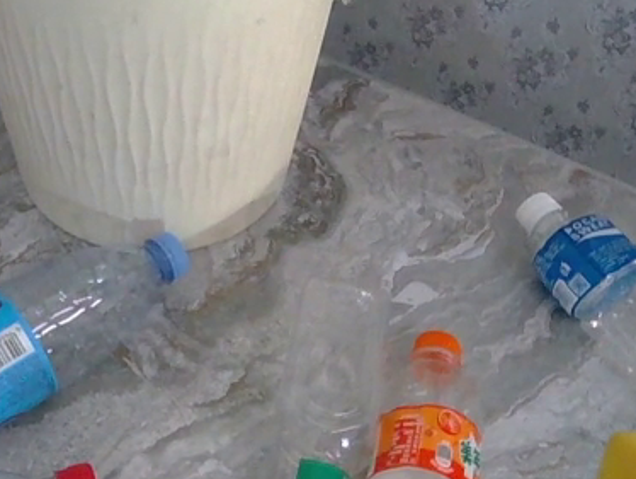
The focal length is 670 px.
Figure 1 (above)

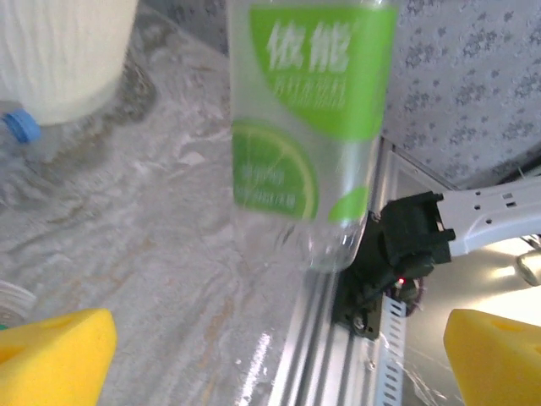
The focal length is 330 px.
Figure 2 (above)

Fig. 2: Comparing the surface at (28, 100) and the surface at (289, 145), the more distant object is the surface at (28, 100).
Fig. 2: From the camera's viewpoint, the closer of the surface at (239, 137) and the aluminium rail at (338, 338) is the surface at (239, 137).
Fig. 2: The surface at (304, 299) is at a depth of 0.42 meters.
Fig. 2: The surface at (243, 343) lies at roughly 0.36 meters from the camera.
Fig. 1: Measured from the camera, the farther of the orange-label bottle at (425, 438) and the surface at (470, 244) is the surface at (470, 244).
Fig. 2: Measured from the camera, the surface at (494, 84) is 0.55 meters away.
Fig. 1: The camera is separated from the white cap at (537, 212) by 0.52 meters.
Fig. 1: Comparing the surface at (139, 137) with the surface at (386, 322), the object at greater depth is the surface at (386, 322).
